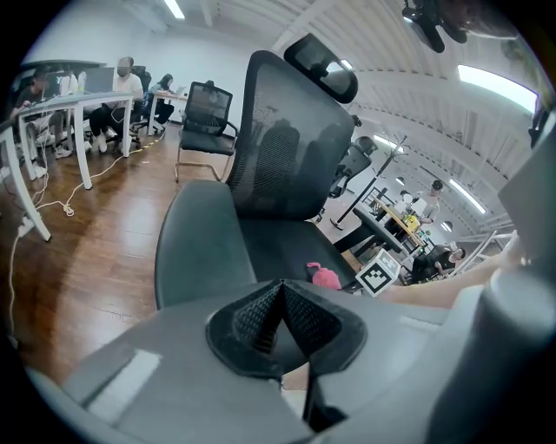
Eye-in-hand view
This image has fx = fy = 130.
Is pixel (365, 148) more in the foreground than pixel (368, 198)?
yep
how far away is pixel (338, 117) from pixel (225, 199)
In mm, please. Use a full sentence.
The segment joining pixel (225, 199) and pixel (338, 117) has a length of 535 mm.
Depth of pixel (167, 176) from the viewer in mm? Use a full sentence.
The distance from the camera to pixel (167, 176) is 1025 mm.
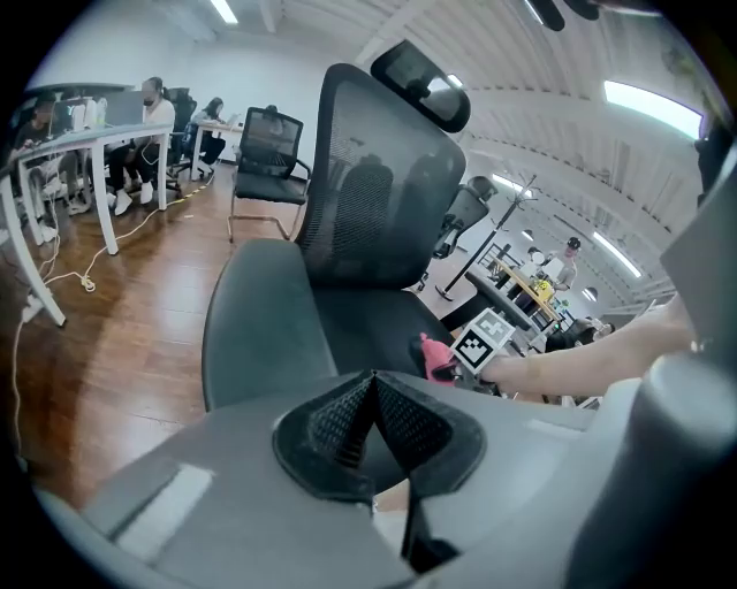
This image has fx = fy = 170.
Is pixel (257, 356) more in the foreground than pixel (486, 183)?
yep
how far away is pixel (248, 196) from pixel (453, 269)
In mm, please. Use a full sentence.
The segment joining pixel (453, 269) and pixel (248, 196) has a length of 3028 mm.
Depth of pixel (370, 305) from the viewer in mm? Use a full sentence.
The distance from the camera to pixel (370, 305) is 474 mm.
